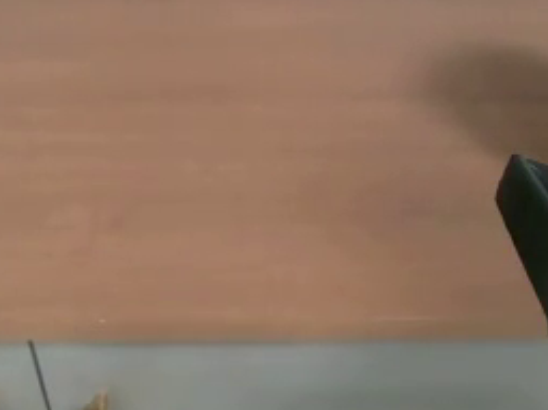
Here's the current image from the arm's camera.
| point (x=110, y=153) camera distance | 528 mm |
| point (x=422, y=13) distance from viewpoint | 772 mm |
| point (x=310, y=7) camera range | 776 mm |
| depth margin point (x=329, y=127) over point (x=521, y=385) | 83 mm |
